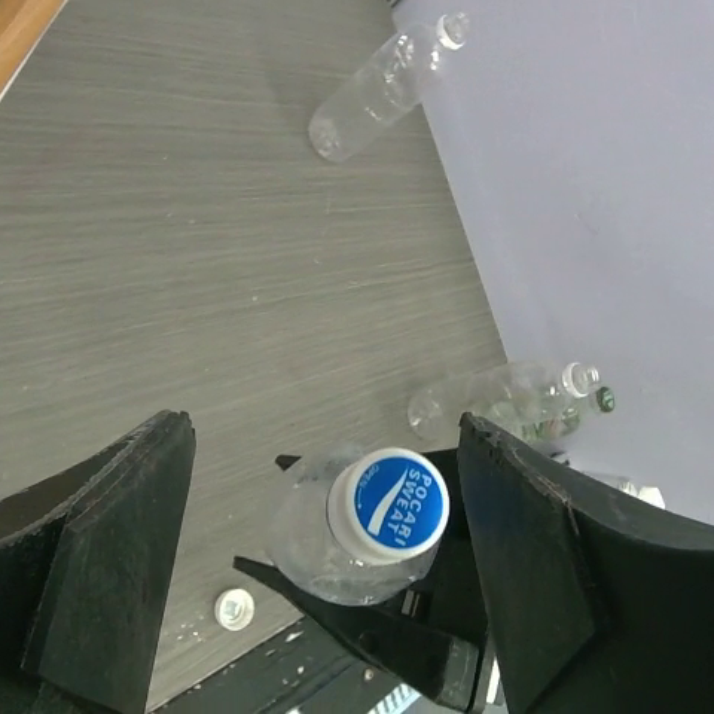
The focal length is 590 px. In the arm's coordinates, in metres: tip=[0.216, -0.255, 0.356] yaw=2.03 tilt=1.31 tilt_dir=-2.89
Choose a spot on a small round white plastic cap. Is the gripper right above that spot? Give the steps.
Small round white plastic cap: pixel (235, 606)
Spot straight below the gripper: (24, 526)
Error right in the image ≈ 0.165 m
Error up in the image ≈ -0.054 m
Image right, in the arm's axes = (cos(yaw), sin(yaw)) = (cos(2.03), sin(2.03)) = (-0.443, 0.896)
Image up, in the arm's axes = (-sin(yaw), cos(yaw)) = (-0.896, -0.443)
Move = error right × image right + error up × image up = 0.165 × (-0.443, 0.896) + (-0.054) × (-0.896, -0.443) = (-0.025, 0.172) m
New position = tip + move = (0.216, -0.255) + (-0.025, 0.172) = (0.191, -0.083) m
Length of the move = √((-0.025)² + 0.172²) = 0.174 m
Lined up (within 0.02 m)? 0.174 ≥ 0.02, so no
